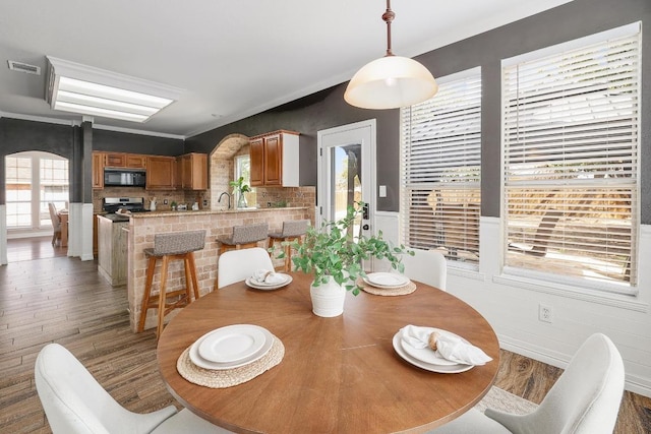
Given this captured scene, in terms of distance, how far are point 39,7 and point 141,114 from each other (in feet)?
7.23

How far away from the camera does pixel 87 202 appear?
599 cm

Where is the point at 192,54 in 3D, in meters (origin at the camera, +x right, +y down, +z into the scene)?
(-1.37, -1.67, 3.21)

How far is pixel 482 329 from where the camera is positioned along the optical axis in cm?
115

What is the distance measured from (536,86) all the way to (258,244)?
3.04 metres

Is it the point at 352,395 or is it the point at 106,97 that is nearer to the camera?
the point at 352,395

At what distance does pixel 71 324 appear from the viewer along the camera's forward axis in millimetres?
3021

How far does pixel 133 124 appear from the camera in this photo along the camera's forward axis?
639 cm

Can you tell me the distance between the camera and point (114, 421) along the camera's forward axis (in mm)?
922

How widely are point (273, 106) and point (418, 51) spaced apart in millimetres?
2471

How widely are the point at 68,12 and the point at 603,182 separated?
13.6 feet

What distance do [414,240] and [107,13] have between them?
3.30 metres

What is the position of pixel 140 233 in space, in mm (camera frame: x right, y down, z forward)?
(-1666, 147, 2816)

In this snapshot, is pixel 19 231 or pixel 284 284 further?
pixel 19 231

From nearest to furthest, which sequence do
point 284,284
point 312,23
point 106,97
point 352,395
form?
point 352,395
point 284,284
point 312,23
point 106,97

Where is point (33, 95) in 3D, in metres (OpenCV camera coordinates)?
(-4.17, -1.74, 4.45)

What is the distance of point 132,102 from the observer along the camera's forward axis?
4090 mm

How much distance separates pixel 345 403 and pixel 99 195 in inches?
296

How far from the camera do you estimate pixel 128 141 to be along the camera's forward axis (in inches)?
266

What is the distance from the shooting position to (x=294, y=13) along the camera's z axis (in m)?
2.48

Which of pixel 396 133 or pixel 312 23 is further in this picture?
pixel 396 133

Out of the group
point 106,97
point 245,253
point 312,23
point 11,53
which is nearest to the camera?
point 245,253

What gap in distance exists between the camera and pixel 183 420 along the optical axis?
1077mm
